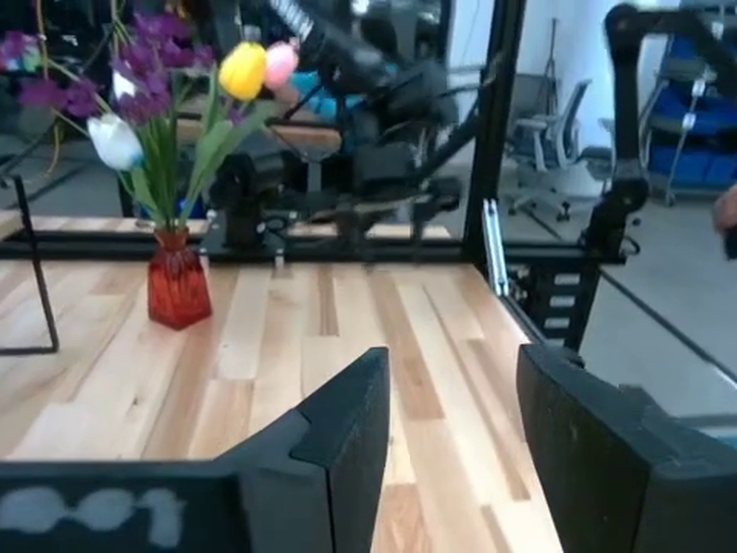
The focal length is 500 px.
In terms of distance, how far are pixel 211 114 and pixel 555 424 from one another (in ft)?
1.502

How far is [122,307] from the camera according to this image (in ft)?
2.032

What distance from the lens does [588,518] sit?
0.232ft

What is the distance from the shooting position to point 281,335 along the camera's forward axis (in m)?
0.581

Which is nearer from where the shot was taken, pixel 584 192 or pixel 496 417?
pixel 496 417

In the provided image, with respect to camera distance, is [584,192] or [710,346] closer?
[710,346]

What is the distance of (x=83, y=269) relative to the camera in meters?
0.712

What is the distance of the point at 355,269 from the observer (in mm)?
766

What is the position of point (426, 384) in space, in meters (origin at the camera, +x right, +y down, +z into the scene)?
(0.060, 0.111, 0.508)

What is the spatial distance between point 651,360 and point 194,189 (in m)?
2.252

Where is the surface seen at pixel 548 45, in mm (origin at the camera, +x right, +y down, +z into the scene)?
(1626, -2083, 4344)

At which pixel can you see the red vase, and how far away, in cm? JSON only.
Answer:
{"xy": [177, 286], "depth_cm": 57.6}

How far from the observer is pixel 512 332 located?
24.16 inches

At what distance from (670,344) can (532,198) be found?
175.6cm

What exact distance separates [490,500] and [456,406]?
11.2cm

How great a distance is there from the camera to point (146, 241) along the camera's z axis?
781mm

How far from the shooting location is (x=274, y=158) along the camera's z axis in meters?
0.710

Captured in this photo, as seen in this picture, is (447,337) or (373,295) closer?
(447,337)
